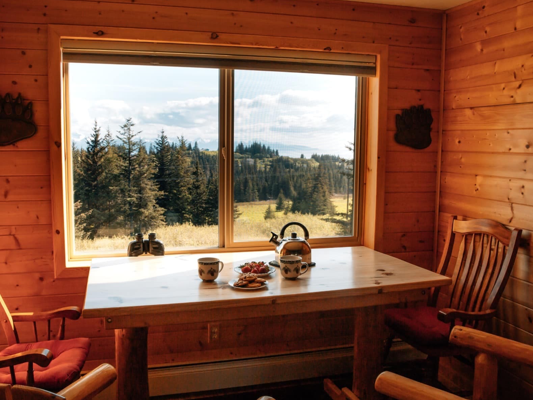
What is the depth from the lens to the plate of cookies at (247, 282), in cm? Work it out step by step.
Edges: (228, 283), (267, 283)
Actual size across the line of sight ≈ 18.3 cm
Size in pixels = 267 - 228 = 39 px
Focal length ≈ 470 px
Distance = focal length * actual size / size in pixels = 470 * 18.3 / 39 = 220.5 cm
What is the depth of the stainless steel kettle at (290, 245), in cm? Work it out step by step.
Edges: (302, 224), (302, 261)
Actual size across the line of sight ≈ 19.9 cm
Size in pixels = 261 - 224 = 37 px
Distance = focal length * actual size / size in pixels = 470 * 19.9 / 37 = 252.8 cm
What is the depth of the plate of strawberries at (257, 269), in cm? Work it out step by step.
Edges: (234, 269), (275, 269)
Actual size across the line of sight ≈ 20.6 cm
Size in pixels = 275 - 234 = 41 px
Distance = focal length * actual size / size in pixels = 470 * 20.6 / 41 = 236.1 cm
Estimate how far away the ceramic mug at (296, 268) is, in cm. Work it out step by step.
Edges: (279, 266), (309, 266)
Actual size across the line of sight ≈ 14.3 cm
Size in pixels = 309 - 279 = 30 px
Distance = focal length * actual size / size in pixels = 470 * 14.3 / 30 = 224.0 cm
